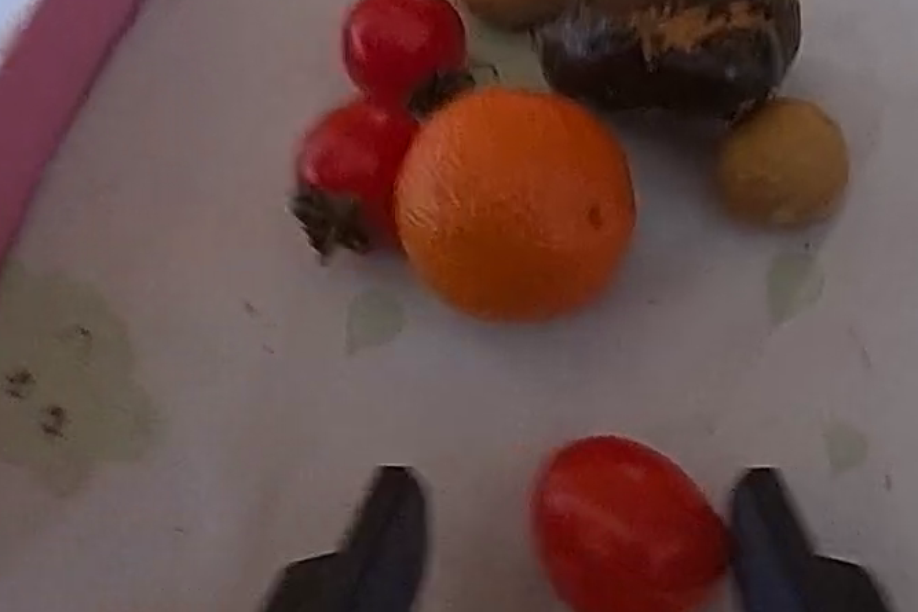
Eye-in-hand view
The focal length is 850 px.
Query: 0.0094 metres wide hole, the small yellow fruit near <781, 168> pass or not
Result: No.
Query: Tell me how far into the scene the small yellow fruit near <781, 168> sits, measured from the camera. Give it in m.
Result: Approximately 0.14 metres.
